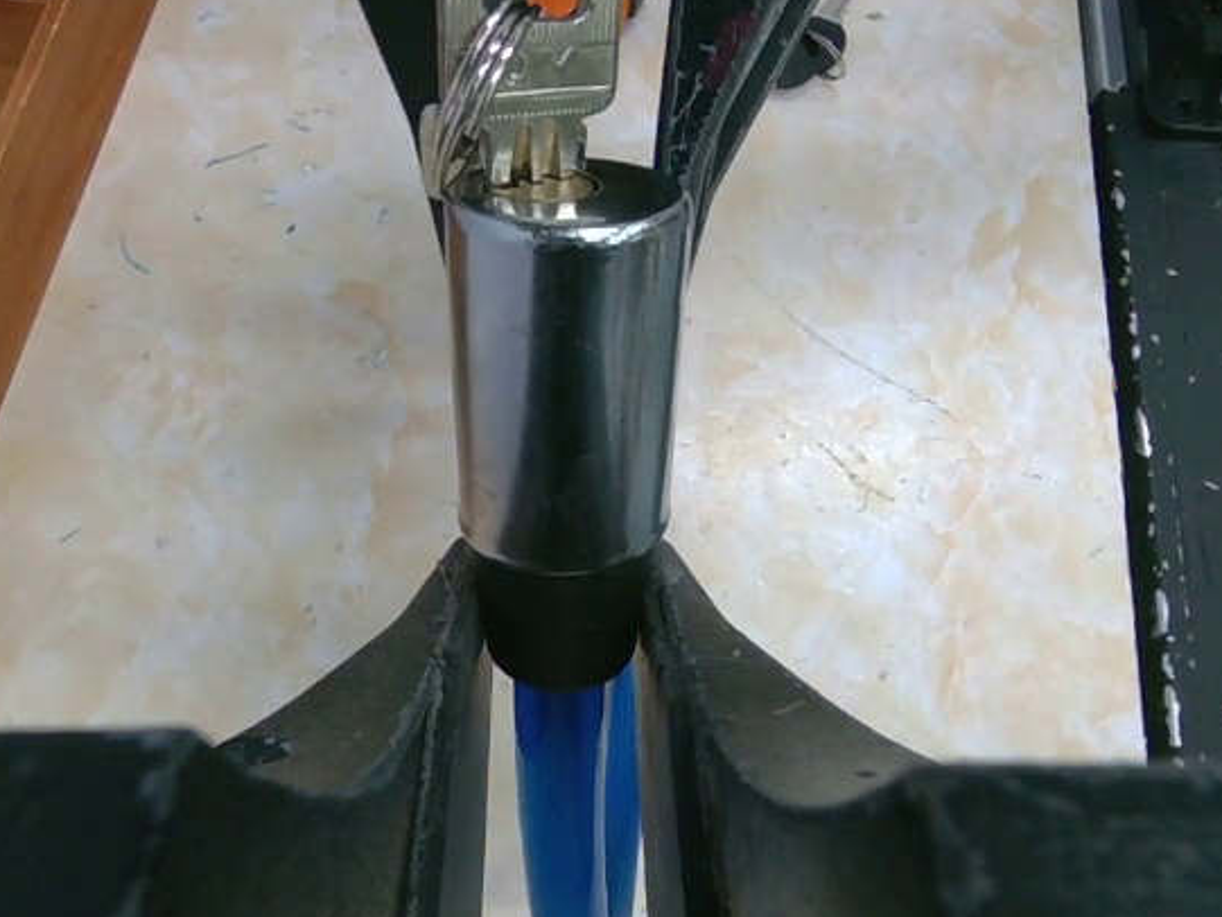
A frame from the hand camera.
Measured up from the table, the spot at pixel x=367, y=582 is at 0.0 cm.
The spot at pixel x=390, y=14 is 20.4 cm above the table.
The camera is 32.6 cm above the table.
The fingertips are 17.7 cm off the table.
